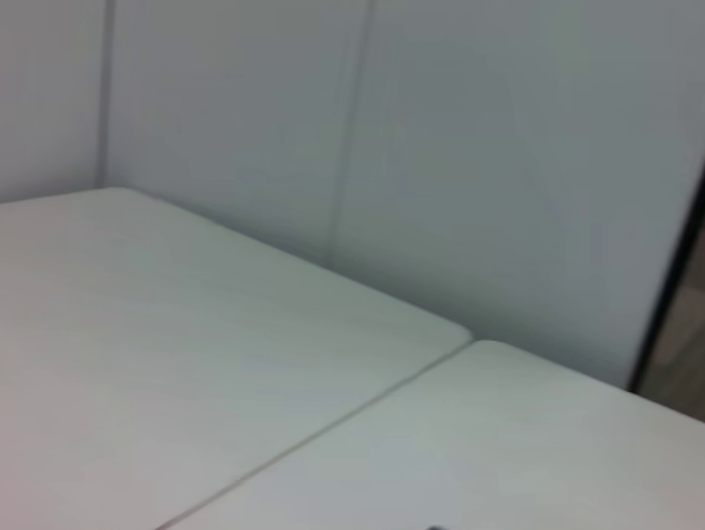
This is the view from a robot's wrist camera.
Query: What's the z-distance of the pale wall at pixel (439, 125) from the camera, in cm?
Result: about 92.7 centimetres
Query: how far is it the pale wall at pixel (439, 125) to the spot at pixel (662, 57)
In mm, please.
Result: about 237 millimetres
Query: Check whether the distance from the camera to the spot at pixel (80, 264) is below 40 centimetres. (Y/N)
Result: N
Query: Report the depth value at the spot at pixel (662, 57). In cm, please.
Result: about 79.4 centimetres
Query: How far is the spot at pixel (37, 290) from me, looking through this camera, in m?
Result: about 0.838 metres
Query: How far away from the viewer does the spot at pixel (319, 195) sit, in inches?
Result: about 40.7 inches
